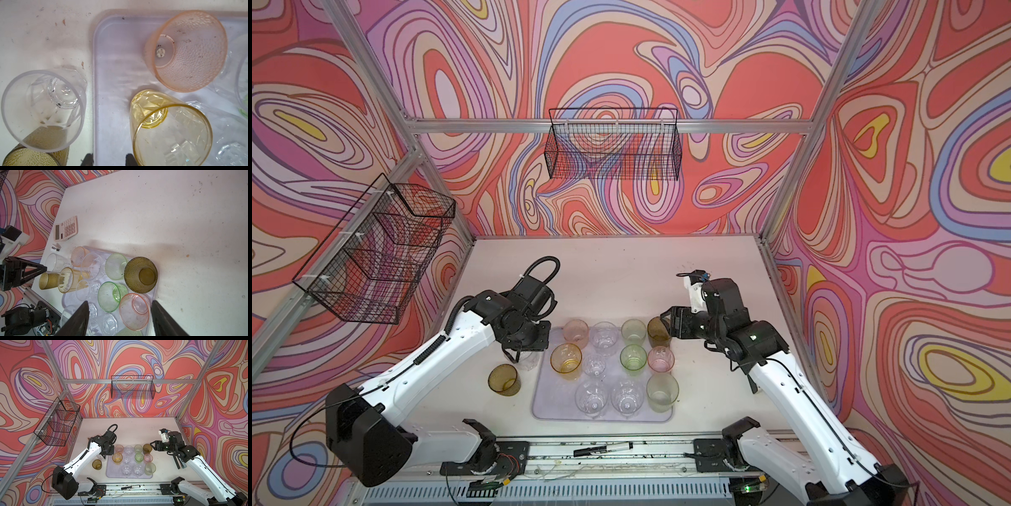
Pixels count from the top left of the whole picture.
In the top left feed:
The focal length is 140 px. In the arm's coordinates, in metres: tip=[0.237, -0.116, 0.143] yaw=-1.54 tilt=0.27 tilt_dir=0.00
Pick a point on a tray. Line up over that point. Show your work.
Tray: pixel (115, 75)
Going straight down, the gripper lands at: (106, 101)
Error right in the image ~ 0.014 m
Error up in the image ~ 0.041 m
Image right, in the arm's axes = (cos(yaw), sin(yaw)) = (cos(-1.54), sin(-1.54)) = (0.031, -1.000)
Image up, in the arm's axes = (-sin(yaw), cos(yaw)) = (1.000, 0.031)
Move = error right * image right + error up * image up = 0.014 * (0.031, -1.000) + 0.041 * (1.000, 0.031) = (0.041, -0.013) m
Target = tip + move = (0.237, -0.116) + (0.041, -0.013) = (0.278, -0.129) m
Distance to move = sqrt(0.041**2 + (-0.013)**2) = 0.043 m
Already lined up (within 0.02 m)? 0.043 >= 0.02, so no
